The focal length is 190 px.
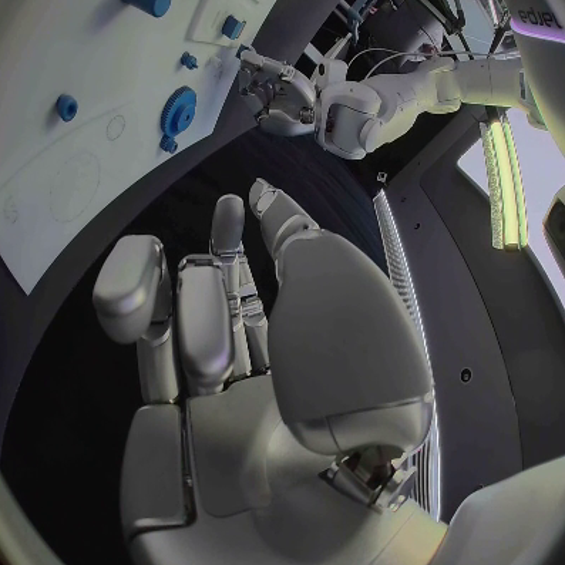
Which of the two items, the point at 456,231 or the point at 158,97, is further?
the point at 456,231

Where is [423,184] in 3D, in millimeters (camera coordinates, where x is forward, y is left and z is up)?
(1997, -1872, 1004)

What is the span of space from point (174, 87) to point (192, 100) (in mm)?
36

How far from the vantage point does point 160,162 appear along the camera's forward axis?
0.242m

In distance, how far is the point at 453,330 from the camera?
44.55 inches

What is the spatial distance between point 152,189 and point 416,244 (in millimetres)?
2280

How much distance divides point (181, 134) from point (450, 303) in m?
1.866

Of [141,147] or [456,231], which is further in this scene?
[456,231]

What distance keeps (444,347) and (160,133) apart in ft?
5.901

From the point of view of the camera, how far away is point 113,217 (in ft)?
0.679

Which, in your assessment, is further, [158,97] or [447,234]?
[447,234]

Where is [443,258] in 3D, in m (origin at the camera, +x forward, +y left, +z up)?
(1.434, -1.518, 0.151)

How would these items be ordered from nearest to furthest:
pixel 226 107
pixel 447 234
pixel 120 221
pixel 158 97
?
1. pixel 158 97
2. pixel 120 221
3. pixel 226 107
4. pixel 447 234

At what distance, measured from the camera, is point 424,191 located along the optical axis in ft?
6.342

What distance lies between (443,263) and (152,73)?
2080 mm

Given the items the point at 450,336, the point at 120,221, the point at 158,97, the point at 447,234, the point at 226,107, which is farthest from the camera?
the point at 447,234

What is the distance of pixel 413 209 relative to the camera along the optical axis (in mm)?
1998

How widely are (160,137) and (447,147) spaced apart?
3199 mm

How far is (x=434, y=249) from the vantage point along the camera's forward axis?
1552mm

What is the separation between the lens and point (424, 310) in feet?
4.670

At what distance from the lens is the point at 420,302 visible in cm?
149.6

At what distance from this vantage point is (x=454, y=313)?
1167mm

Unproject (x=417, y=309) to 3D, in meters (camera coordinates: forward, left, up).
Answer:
(1.487, -1.218, -0.218)
